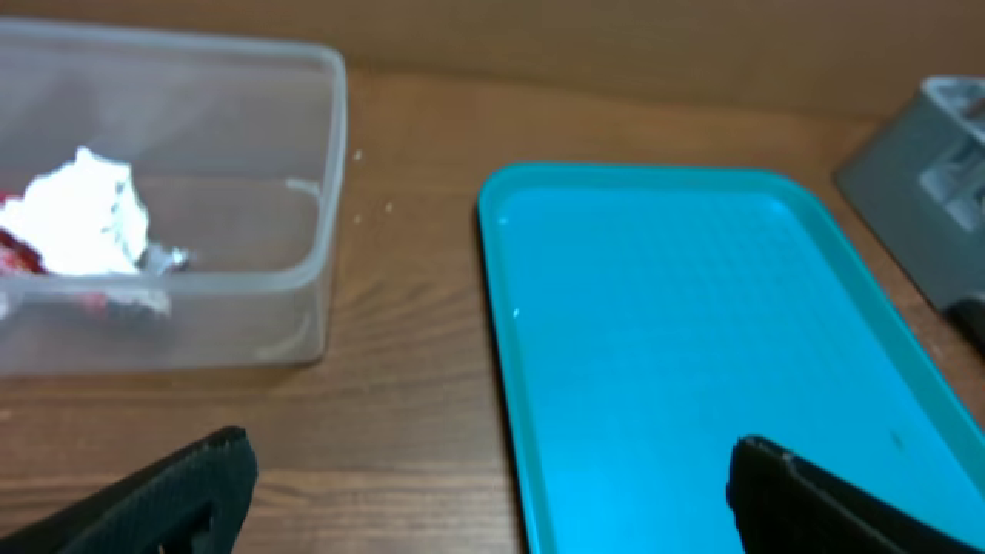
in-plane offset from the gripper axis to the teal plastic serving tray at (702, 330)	14.5 centimetres right; 11.4 centimetres down
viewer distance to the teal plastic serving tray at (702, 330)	34.9 centimetres
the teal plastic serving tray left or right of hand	right
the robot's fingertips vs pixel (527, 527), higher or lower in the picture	higher
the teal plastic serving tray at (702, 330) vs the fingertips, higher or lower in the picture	higher
